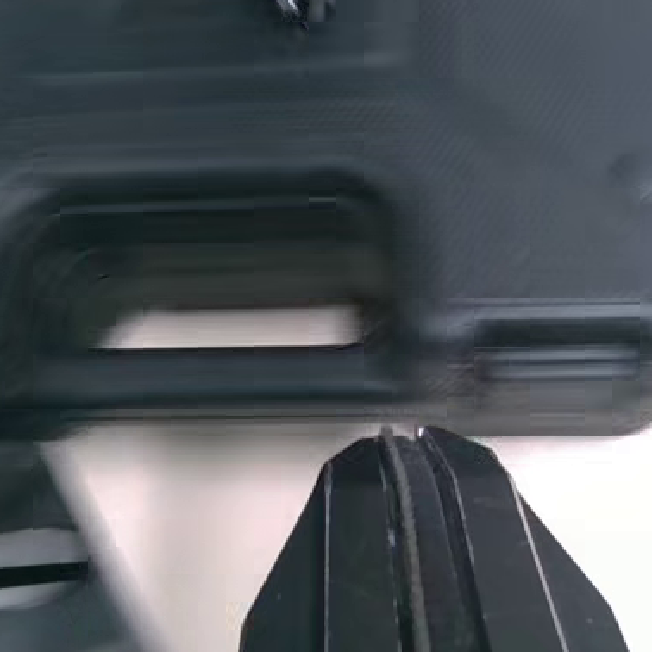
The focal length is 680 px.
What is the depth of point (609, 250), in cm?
14.1
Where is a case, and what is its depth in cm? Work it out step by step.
Position in the image: (62, 149)
Edge pixels: (274, 6), (274, 416)
Apparent size = 416 - 6 = 410 px
Actual size ≈ 9.9 cm
Distance from the camera = focal length * actual size / apparent size = 680 * 9.9 / 410 = 16.4 cm
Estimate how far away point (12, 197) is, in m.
0.155
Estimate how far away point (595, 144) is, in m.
0.149
